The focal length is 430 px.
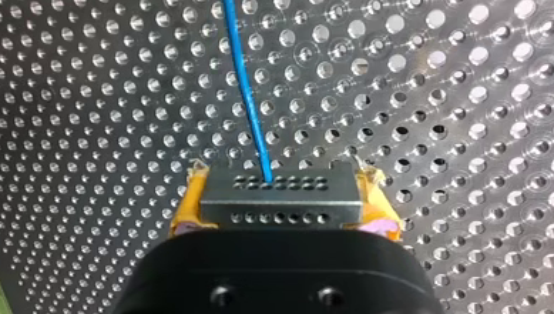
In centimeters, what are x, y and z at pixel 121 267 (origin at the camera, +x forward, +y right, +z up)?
(37.6, -13.6, -9.7)

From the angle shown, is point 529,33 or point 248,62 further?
point 248,62

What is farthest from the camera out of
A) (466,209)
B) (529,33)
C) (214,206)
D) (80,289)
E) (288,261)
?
(80,289)

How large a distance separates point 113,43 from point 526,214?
277 millimetres

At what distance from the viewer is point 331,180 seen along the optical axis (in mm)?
117

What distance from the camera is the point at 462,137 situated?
23.4cm

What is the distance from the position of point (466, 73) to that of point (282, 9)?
10.4 cm

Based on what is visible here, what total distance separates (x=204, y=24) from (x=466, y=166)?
0.174 m

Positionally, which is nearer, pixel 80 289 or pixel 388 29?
pixel 388 29

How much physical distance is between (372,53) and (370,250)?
0.170 m

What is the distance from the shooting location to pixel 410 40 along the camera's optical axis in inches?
8.77

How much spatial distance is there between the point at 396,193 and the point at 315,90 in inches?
3.12

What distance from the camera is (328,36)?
23.7 cm

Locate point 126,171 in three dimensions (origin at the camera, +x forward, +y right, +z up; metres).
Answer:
(0.331, -0.116, -0.012)

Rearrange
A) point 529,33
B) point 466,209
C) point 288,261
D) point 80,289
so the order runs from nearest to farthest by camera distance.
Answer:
1. point 288,261
2. point 529,33
3. point 466,209
4. point 80,289

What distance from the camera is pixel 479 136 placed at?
0.758 feet

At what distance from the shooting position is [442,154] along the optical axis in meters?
0.241

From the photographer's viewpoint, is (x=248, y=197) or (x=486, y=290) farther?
(x=486, y=290)

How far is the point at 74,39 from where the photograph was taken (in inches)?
11.88

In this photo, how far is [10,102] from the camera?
34.9cm

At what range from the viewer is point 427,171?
248 mm

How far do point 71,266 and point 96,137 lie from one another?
0.146 meters

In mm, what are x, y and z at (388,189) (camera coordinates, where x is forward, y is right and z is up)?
(260, 68, -20)
